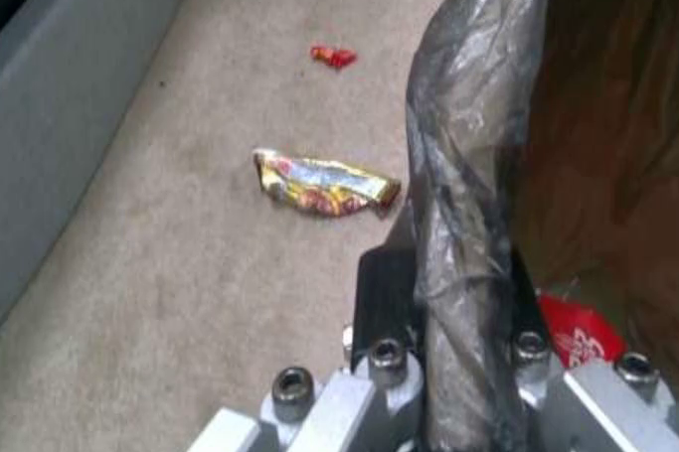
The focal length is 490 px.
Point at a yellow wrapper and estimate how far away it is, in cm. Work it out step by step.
Pixel: (328, 188)
Edge pixels: (259, 175), (393, 199)
Size in pixels = √((393 - 259)² + (199 - 175)²) = 136 px
Real size ≈ 19.1 cm
Distance from the camera = focal length × real size / size in pixels = 490 × 19.1 / 136 = 68.8 cm
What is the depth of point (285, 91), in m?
0.831
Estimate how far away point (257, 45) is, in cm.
90.3
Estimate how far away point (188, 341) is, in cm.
59.7
